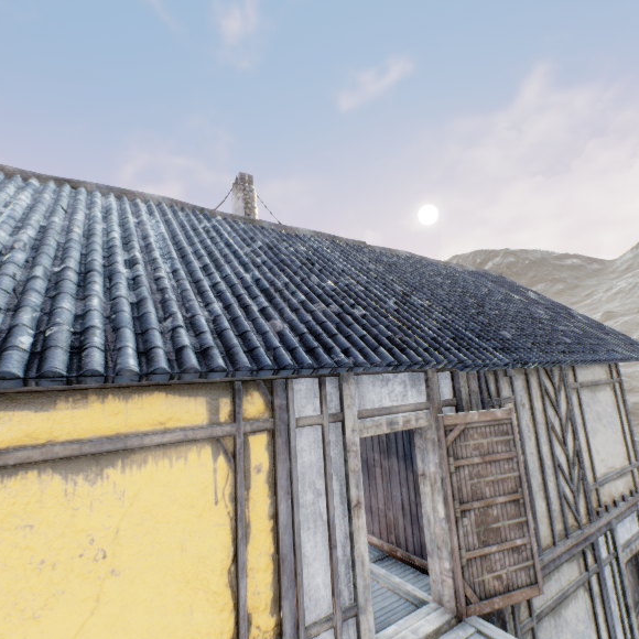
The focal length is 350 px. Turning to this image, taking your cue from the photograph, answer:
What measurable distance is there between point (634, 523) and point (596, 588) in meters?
2.13

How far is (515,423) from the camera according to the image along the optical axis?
471 cm

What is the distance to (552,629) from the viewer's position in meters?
5.05

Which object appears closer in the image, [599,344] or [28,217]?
[28,217]

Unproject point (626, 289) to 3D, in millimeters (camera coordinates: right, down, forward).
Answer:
(59706, -5891, 69824)

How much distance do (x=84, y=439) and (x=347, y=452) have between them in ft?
7.56

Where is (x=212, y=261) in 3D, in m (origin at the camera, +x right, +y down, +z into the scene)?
(-1.32, -0.71, 4.29)

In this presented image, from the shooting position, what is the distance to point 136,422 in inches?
105

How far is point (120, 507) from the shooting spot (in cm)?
251

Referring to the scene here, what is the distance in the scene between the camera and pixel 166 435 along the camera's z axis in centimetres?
273

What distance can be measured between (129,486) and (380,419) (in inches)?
98.8

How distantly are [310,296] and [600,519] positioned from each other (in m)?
6.67

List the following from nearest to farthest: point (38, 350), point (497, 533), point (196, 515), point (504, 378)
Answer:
point (38, 350) → point (196, 515) → point (497, 533) → point (504, 378)

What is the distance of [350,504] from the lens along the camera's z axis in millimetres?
3514

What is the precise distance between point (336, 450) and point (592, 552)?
5.66 m

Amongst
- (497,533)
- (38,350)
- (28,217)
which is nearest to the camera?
(38,350)

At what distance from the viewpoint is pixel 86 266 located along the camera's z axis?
318cm

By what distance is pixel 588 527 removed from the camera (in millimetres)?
6048

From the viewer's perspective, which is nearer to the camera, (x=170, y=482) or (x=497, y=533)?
(x=170, y=482)

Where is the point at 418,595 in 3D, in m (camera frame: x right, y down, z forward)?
(1.28, 3.58, 4.64)

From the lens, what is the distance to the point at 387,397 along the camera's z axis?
4122 millimetres

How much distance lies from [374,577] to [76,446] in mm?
4607

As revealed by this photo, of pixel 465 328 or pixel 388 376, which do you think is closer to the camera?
pixel 388 376
